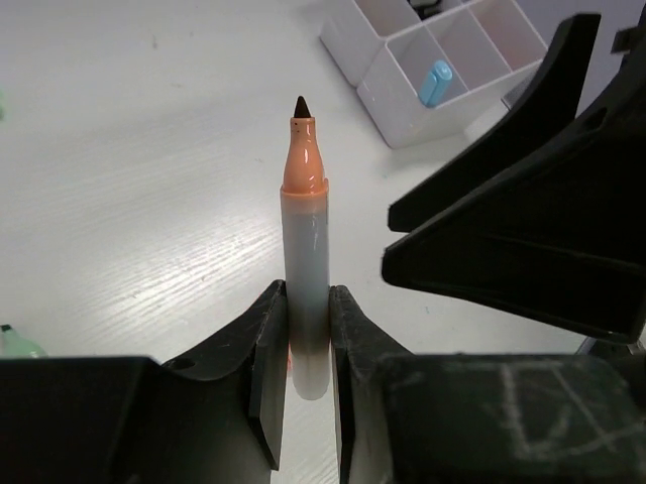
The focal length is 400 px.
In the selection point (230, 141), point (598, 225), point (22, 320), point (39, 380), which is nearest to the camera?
point (39, 380)

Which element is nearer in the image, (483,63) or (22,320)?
(22,320)

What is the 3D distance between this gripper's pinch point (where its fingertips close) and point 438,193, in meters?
0.08

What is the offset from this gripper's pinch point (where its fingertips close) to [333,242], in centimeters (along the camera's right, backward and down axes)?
(1.3, -22.1, -2.1)

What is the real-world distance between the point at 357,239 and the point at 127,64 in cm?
26.9

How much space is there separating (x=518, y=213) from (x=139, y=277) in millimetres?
259

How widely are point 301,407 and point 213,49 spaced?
0.40m

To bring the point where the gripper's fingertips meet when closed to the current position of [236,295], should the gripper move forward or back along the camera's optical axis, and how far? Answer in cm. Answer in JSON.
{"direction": "forward", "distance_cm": 16.2}

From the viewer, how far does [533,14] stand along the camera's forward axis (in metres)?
0.58

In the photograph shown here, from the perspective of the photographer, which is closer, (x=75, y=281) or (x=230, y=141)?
(x=75, y=281)

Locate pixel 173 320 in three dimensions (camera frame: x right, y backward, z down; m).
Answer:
(-0.111, -0.285, 0.053)

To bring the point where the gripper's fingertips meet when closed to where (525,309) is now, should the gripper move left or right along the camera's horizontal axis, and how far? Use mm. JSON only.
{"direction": "right", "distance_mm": 70}

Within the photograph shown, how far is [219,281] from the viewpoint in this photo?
310 mm

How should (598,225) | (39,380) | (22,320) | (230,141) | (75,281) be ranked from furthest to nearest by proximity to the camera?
(230,141), (75,281), (22,320), (598,225), (39,380)

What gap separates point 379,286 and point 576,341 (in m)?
0.26

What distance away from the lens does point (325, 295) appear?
128 millimetres

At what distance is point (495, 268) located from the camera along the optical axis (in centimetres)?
13.0

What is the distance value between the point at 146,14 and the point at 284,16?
0.16 m

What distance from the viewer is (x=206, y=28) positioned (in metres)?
0.42

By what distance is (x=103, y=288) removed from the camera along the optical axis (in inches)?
10.81

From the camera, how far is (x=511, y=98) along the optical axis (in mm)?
636

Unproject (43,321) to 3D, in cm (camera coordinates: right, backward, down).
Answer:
(-18.2, -25.2, 4.8)

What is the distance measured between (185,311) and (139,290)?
0.04 metres

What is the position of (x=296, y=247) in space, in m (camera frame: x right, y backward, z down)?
(-0.009, -0.116, 0.000)

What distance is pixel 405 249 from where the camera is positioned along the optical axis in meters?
0.14

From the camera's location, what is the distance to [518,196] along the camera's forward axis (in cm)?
12.0

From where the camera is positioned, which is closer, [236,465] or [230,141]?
[236,465]
